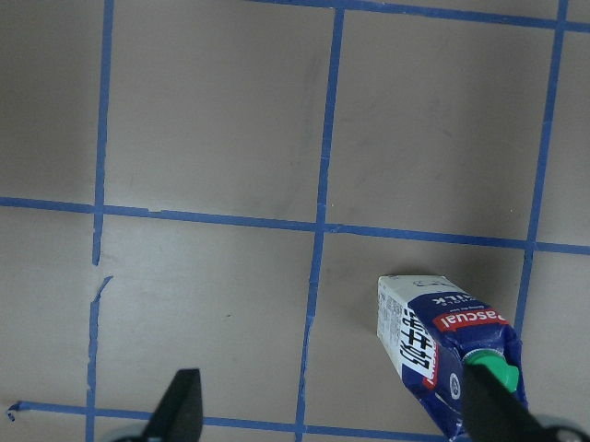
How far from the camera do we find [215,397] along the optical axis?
1.636 feet

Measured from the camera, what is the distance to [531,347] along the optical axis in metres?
0.495

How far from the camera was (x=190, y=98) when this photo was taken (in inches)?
18.11

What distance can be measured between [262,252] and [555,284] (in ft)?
1.100

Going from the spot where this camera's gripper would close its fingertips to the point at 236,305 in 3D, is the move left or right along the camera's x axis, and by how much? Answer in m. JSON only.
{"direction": "left", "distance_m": 0.080}

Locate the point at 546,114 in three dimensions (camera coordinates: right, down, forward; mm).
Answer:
(271, -116, 465)

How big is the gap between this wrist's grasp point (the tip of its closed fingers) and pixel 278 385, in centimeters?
36.4

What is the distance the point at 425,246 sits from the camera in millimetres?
481

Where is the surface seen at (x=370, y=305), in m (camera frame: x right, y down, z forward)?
(0.083, 0.096, 0.488)

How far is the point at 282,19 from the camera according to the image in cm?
45.2

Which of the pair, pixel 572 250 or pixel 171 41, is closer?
pixel 171 41

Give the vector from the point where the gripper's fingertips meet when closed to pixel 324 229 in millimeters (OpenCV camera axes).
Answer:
(18, -48, 318)

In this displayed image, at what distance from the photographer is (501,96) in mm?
463

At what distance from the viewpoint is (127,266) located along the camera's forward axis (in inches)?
18.90

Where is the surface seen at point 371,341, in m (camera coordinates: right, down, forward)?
(0.085, 0.138, 0.492)

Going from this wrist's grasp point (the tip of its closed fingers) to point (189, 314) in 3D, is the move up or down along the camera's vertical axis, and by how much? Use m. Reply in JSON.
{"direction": "down", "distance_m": 0.049}

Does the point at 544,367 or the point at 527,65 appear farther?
the point at 544,367

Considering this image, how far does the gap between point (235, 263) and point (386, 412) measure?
24.8 centimetres

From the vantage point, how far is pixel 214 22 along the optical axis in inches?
17.78

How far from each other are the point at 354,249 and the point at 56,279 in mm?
336

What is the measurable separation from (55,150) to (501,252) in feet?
1.658

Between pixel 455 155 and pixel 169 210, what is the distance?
0.321 metres

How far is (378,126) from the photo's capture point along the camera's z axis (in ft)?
1.527

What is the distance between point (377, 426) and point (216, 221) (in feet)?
1.002
